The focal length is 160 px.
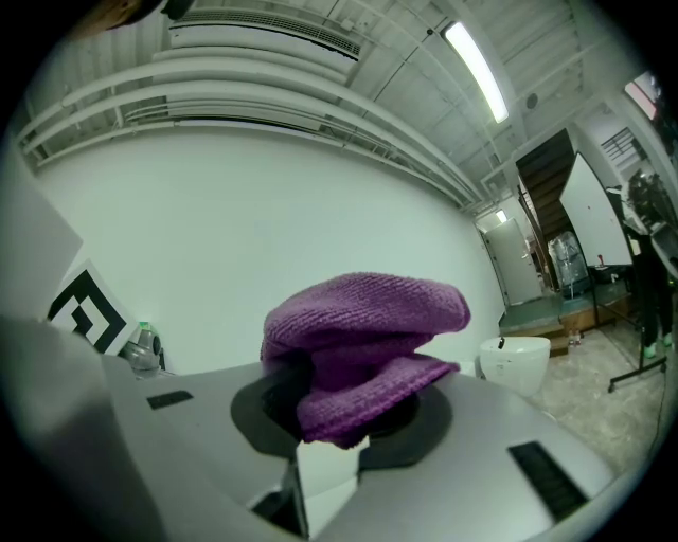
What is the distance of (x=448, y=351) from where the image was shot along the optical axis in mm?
1074

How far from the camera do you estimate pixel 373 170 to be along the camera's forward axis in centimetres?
152.9

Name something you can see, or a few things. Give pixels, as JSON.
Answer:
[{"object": "purple cloth", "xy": [366, 341]}]

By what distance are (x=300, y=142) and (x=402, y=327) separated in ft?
5.579

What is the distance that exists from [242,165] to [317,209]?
1.988ft

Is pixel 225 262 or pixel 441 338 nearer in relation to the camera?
pixel 225 262

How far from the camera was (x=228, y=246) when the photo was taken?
66.2cm

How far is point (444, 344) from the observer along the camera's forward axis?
3.533ft

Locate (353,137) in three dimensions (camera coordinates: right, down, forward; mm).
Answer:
(131, -1445, 1396)

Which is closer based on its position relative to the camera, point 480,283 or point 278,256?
point 278,256

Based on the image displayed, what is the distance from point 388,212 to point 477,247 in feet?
7.693

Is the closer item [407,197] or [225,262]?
[225,262]

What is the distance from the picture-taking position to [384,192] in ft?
4.710

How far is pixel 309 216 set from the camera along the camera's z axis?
935 millimetres

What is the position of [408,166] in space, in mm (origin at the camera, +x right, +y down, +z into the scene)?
(857, -1347, 1722)

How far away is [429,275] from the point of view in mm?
1278

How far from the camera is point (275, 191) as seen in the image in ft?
2.930

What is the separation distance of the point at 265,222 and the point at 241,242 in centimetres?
17.5
